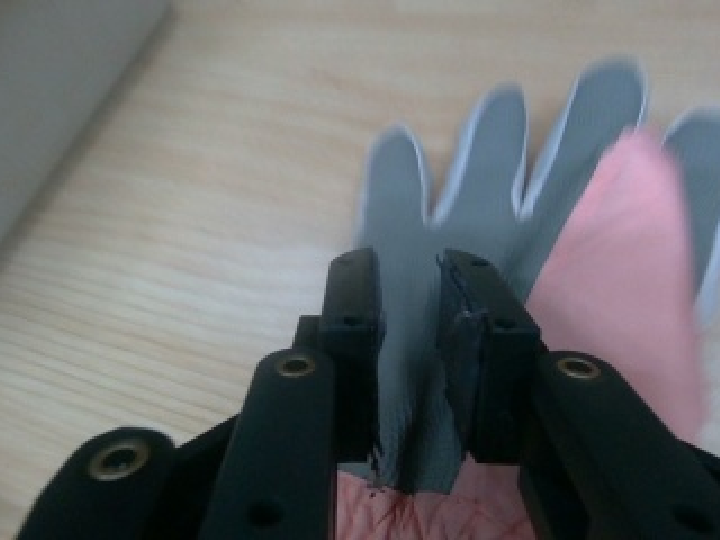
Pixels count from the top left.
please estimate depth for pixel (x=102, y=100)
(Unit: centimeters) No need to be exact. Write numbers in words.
twenty-five centimetres
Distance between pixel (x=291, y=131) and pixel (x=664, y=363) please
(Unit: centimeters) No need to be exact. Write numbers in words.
seventeen centimetres
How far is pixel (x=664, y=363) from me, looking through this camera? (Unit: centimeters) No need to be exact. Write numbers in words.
eleven centimetres
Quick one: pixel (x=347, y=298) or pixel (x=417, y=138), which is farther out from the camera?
pixel (x=417, y=138)
